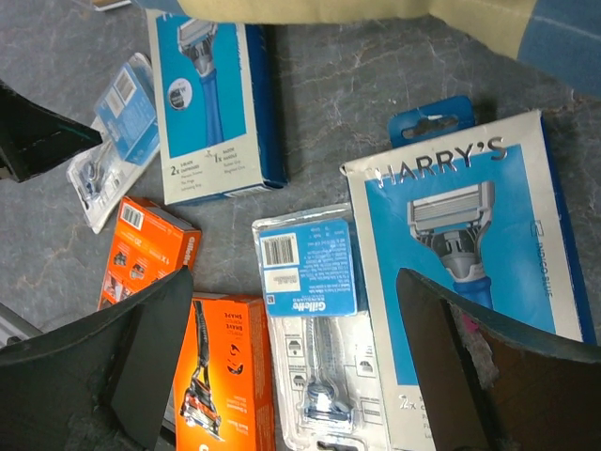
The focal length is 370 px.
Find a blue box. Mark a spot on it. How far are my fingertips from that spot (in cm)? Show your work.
Where the fingertips would meet: at (294, 277), depth ~ 14.9 cm
Blue box: at (126, 112), depth ~ 38.1 cm
Forward = object depth - fingertip depth = 38.1 - 14.9 = 23.2 cm
Right of the fingertips ~ -17.8 cm
Down from the fingertips ~ -14.0 cm
Distance = sqrt(forward**2 + right**2 + down**2) = sqrt(23.2**2 + (-17.8)**2 + (-14.0)**2) = 32.4 cm
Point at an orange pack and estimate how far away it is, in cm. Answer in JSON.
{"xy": [222, 382], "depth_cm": 32.1}
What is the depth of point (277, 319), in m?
0.312
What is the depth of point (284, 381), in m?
0.309
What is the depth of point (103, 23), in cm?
42.9
